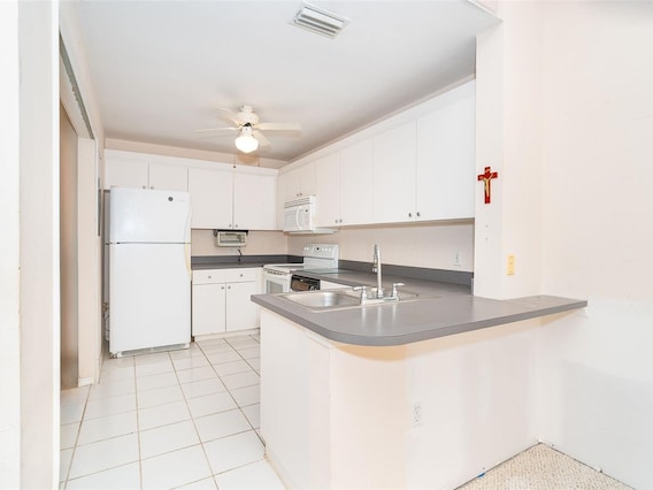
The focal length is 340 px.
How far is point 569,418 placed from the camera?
189 cm

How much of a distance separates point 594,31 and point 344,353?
81.6 inches

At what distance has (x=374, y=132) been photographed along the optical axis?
289cm

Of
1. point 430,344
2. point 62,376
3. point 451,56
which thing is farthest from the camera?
point 62,376

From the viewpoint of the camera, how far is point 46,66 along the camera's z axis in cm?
108

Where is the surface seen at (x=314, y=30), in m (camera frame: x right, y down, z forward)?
(-0.07, -1.20, 1.92)

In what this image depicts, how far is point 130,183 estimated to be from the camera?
388cm

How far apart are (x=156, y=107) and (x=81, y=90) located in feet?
3.45

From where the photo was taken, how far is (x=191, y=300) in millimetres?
3906

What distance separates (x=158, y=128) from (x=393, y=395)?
3.53 metres

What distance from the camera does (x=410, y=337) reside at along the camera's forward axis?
1.19m

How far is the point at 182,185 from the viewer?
163 inches

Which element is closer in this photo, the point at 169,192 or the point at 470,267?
the point at 470,267

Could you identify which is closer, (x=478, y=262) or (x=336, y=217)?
(x=478, y=262)

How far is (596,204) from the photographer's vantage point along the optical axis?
1.77 metres

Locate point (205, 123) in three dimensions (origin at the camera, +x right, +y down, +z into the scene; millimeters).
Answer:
(-1215, -1218, 3447)

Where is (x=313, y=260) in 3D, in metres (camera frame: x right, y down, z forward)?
(-0.16, 0.20, 4.33)

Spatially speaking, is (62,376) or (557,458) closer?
(557,458)

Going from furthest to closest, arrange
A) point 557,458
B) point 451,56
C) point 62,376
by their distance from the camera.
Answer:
point 62,376
point 451,56
point 557,458

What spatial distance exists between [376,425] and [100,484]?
1408mm

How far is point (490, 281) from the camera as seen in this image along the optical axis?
6.14 ft

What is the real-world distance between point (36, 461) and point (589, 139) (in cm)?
264

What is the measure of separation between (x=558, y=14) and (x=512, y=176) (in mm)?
985
